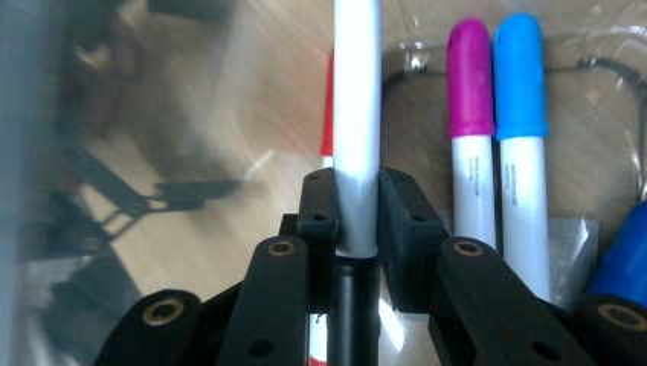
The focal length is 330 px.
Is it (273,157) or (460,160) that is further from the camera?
(273,157)

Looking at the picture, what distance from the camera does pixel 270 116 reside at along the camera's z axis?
179 millimetres

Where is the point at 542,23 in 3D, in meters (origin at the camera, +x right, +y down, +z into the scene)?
(0.090, -0.066, 0.136)

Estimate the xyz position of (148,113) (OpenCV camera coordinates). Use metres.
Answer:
(-0.109, -0.043, 0.208)

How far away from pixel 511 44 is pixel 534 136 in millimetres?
36

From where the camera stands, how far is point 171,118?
0.202 meters

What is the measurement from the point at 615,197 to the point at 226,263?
18.3 centimetres

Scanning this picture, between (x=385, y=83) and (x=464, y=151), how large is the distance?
2.07 inches

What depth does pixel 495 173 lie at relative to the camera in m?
0.128

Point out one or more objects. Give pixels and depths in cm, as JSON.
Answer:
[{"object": "white-barrelled marker", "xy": [356, 115], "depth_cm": 9.6}]

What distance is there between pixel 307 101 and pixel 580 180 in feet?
0.410

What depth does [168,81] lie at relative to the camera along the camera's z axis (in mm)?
202

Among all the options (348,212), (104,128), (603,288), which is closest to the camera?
(348,212)

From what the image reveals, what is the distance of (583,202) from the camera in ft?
0.429

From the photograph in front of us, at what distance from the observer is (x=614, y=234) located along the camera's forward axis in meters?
0.128

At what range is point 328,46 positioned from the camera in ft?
0.548

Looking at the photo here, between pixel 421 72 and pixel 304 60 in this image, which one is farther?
pixel 304 60

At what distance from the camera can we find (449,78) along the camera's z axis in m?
0.133
